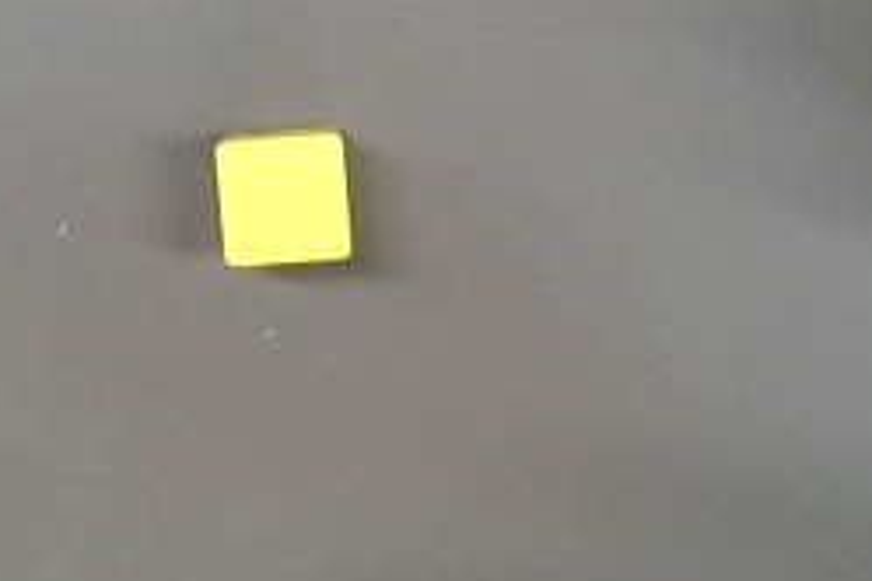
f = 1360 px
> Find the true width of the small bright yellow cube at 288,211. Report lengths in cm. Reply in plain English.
Edge to edge, the small bright yellow cube at 288,211 spans 4.9 cm.
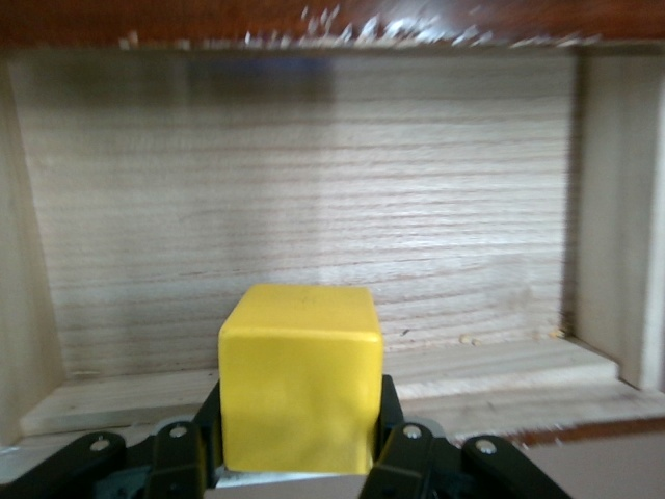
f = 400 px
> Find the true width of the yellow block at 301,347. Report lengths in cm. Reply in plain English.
Edge to edge, the yellow block at 301,347 spans 4.8 cm.
